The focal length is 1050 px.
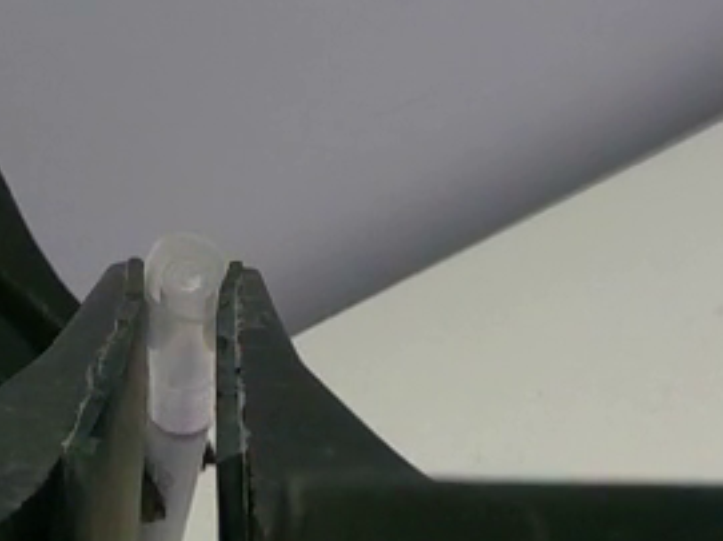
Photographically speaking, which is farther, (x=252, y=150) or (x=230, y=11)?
(x=252, y=150)

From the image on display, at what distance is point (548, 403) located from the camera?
639 mm

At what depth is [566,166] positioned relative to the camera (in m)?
0.814

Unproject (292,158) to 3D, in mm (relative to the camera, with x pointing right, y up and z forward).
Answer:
(-49, 79, 734)

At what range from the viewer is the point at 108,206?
70.7 cm

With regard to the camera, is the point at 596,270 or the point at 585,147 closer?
the point at 596,270

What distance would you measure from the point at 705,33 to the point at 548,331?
277 millimetres

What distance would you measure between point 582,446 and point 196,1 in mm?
352

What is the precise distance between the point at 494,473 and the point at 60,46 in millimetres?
366

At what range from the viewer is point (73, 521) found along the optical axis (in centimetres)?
7.0

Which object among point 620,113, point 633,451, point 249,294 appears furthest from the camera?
point 620,113

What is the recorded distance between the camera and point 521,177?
2.641ft

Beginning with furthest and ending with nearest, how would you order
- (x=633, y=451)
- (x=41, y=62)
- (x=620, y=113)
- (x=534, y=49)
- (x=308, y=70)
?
1. (x=620, y=113)
2. (x=534, y=49)
3. (x=308, y=70)
4. (x=41, y=62)
5. (x=633, y=451)

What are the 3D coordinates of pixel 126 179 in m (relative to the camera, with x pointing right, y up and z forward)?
(-0.160, 0.061, 0.701)

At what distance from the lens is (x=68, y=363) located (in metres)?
0.102

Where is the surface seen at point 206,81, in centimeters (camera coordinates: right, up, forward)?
(-10.3, 12.6, 68.4)

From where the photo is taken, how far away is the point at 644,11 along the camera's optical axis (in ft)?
2.519

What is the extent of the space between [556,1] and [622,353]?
25.3 centimetres

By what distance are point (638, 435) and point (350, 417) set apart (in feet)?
1.756

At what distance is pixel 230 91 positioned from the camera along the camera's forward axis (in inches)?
27.29

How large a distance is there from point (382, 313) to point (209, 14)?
9.44 inches

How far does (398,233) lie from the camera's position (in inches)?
31.30

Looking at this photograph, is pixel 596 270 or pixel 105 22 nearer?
pixel 105 22
